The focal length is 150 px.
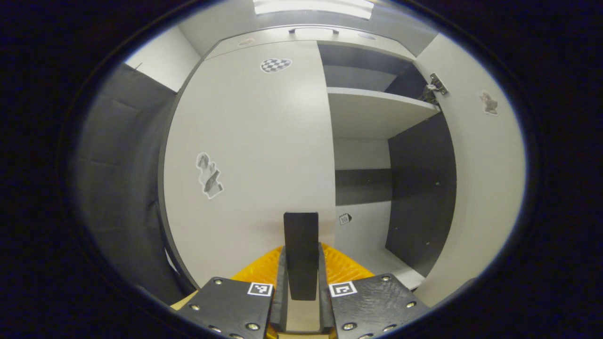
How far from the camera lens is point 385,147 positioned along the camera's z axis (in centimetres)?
44.0

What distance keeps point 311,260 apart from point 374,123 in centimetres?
34.7

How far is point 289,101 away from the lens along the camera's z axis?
171 mm

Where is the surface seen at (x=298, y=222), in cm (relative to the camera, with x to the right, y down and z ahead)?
(-0.1, 5.0, 12.3)

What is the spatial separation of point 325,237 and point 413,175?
322 mm

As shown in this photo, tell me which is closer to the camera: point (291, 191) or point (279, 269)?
point (279, 269)

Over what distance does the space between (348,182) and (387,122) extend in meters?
0.233

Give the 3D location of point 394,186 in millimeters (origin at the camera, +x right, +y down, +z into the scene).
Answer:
(306, 53, 421)

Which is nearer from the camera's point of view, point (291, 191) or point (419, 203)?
point (291, 191)

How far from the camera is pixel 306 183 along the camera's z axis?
162 mm

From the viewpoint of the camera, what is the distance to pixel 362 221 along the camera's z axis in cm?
43.8

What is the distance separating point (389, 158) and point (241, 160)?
45.7cm

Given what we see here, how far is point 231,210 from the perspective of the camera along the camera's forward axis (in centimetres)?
16.3

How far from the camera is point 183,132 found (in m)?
0.176

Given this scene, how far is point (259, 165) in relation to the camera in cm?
16.6

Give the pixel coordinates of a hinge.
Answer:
[433,89]

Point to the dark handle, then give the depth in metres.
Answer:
(301, 254), 0.117 metres

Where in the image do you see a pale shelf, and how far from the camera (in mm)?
[377, 108], 241 mm

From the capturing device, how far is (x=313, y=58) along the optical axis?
0.177 metres

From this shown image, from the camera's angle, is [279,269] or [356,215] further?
[356,215]
